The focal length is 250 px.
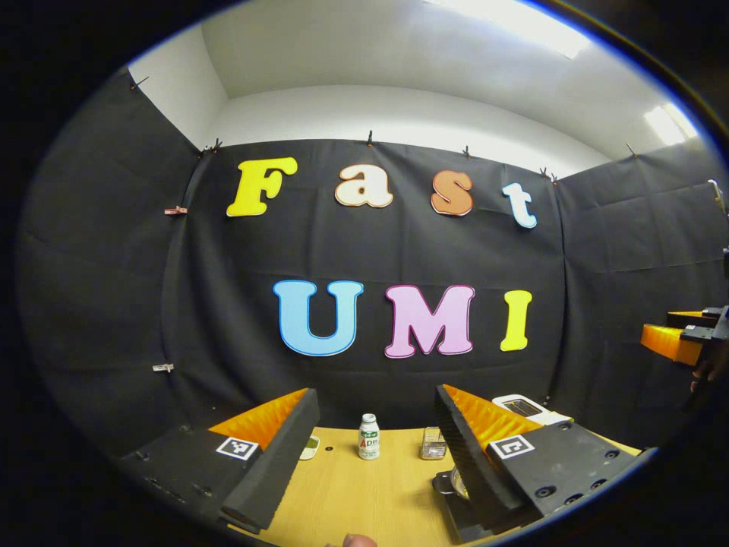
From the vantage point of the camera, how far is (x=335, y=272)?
92.4 centimetres

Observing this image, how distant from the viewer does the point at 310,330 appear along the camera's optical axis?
87.5 cm

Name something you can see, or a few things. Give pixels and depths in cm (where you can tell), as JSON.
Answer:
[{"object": "clear container", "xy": [433, 443]}, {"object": "small white bottle", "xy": [368, 436], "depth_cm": 53.3}]

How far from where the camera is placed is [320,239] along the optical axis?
0.944 m

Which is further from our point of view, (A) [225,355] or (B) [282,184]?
(B) [282,184]

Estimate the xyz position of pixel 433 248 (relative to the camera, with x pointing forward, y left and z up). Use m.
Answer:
(0.958, -0.279, 0.119)

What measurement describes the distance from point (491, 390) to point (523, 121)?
2.144 m

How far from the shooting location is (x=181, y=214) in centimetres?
88.3

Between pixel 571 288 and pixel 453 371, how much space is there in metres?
0.788

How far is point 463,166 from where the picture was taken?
3.451ft

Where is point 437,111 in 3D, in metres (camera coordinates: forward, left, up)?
(1.191, -0.456, 1.196)

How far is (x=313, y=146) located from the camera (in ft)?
3.402

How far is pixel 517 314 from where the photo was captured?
35.86 inches

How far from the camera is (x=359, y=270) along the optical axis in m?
0.931

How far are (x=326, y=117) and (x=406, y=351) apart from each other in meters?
1.448

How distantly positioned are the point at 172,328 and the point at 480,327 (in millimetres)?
1316

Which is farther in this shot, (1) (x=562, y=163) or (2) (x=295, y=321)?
(1) (x=562, y=163)
